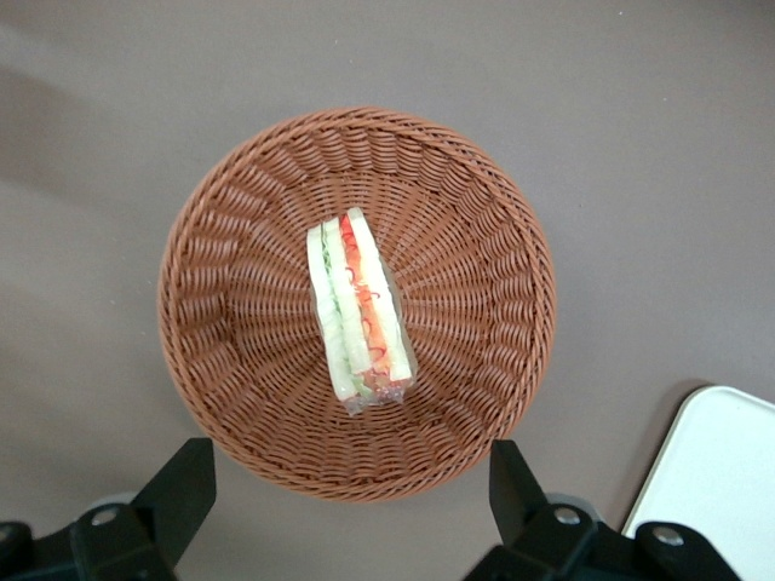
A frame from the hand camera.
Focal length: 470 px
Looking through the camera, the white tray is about 41.9 centimeters away.
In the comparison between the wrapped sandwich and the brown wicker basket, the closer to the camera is the wrapped sandwich.
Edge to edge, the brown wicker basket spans 29.0 centimeters.
